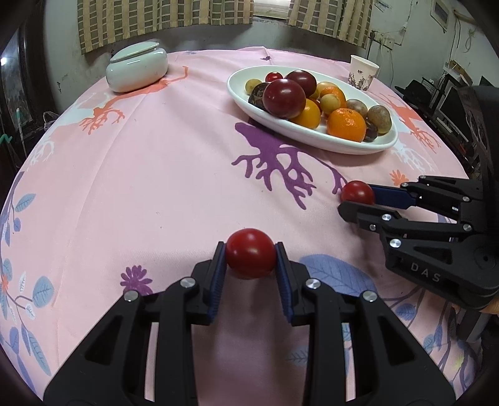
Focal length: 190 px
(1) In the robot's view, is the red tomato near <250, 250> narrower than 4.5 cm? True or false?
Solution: True.
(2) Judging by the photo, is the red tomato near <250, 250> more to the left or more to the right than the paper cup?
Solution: left
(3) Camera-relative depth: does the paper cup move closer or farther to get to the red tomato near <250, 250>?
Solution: closer
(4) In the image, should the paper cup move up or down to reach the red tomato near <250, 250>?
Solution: down
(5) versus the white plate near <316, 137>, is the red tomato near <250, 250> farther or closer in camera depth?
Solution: closer
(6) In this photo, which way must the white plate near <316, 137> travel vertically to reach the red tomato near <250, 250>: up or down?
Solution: down
